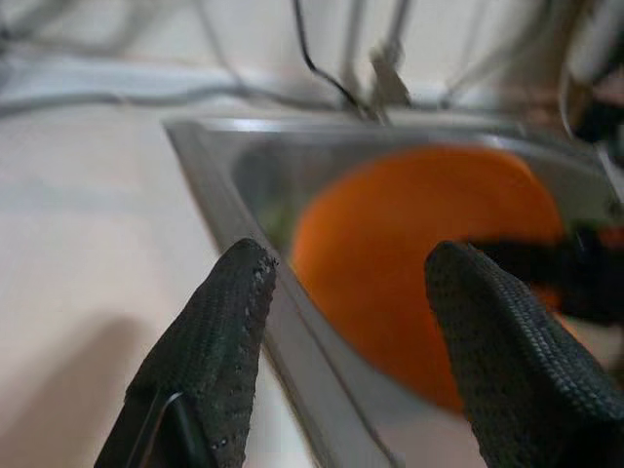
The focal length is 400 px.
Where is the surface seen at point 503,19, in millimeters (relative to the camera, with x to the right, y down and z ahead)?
(277, -325, 584)

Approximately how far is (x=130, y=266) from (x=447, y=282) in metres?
0.17

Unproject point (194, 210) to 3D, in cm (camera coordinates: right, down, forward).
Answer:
(-8.1, -1.8, 26.0)

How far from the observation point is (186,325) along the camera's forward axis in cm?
6.7

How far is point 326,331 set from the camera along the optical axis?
0.18 meters

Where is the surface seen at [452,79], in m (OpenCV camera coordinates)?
(0.207, -0.242, 0.603)

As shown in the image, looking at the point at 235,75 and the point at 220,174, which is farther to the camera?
the point at 235,75

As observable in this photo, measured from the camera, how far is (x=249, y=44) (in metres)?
0.44

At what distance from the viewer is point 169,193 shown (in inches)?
10.75

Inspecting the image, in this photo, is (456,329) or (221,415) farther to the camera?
(456,329)

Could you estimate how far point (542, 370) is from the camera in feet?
0.19

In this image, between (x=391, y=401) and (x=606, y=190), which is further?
(x=606, y=190)

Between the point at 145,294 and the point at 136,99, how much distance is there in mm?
284

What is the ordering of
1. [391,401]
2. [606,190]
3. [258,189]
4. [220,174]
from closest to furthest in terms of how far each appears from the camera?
[391,401], [220,174], [258,189], [606,190]

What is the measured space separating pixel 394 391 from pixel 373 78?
374mm

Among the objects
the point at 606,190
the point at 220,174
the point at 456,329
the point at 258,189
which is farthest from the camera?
the point at 606,190

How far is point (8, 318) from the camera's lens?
161 mm

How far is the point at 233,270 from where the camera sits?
0.267ft

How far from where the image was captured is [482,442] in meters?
0.07

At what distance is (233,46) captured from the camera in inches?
17.12

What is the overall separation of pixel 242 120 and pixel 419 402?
1.064 ft

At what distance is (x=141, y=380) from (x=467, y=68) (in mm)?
667
